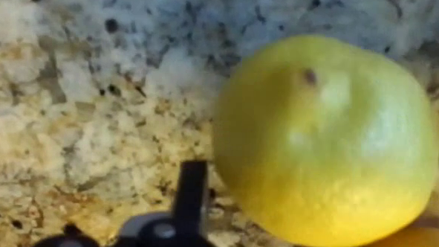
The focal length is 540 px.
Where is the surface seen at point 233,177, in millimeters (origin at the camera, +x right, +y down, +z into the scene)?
(4, 15, 146)

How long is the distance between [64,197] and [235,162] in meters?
0.10

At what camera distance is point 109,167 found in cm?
20.9

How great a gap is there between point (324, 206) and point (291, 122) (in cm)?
2.3

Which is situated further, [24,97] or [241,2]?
[24,97]

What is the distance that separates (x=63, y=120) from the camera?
202 mm

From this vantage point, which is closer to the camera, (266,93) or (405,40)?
(266,93)

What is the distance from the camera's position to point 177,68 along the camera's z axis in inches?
7.38

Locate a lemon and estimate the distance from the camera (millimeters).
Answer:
[324,154], 132 millimeters

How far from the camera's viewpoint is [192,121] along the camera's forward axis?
0.644 feet

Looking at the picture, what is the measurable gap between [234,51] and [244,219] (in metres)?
0.07

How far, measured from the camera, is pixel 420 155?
0.456ft

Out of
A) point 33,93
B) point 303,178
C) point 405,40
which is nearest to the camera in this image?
point 303,178

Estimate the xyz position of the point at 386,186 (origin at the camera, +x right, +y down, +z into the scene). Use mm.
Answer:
(42, 16, 135)

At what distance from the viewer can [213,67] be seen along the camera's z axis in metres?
0.19

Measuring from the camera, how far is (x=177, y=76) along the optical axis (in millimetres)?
189

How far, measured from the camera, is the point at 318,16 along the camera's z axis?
0.17 m
